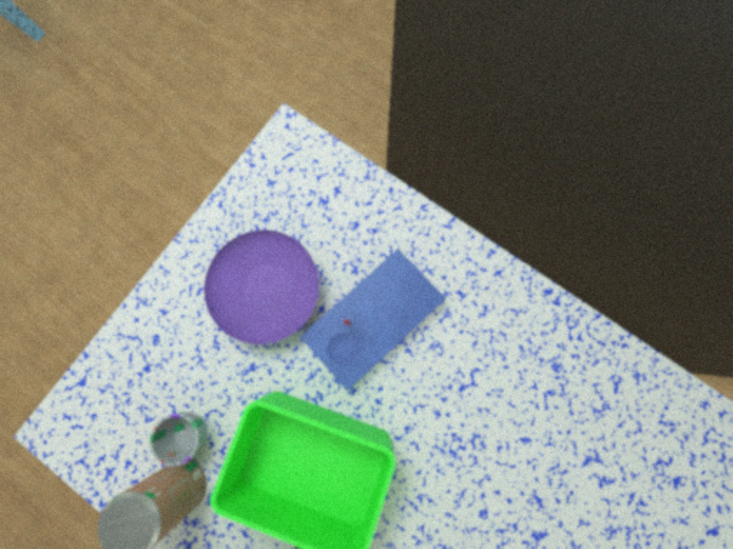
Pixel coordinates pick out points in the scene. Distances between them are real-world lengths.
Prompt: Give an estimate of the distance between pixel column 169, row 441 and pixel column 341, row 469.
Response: approx. 23 centimetres

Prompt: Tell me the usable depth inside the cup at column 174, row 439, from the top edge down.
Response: approx. 4 centimetres

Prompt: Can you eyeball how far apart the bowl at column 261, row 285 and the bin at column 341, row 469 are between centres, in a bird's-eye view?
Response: approx. 24 centimetres

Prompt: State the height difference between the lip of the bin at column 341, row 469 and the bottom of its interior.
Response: approx. 8 centimetres

